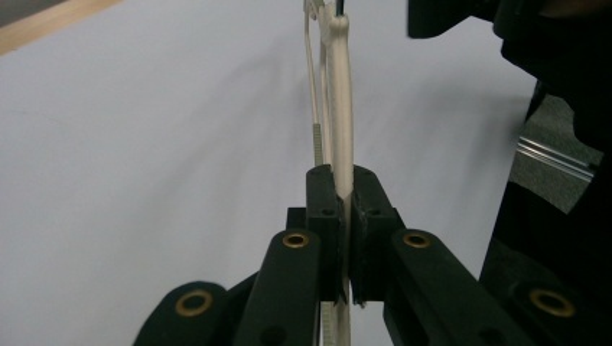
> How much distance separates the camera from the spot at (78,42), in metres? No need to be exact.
Roughly 0.34 m.
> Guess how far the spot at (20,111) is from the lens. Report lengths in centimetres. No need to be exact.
It's about 28 cm away.
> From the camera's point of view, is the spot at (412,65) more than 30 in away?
no
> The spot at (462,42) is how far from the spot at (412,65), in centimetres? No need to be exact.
Approximately 9 cm.
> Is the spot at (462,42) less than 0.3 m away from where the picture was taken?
no
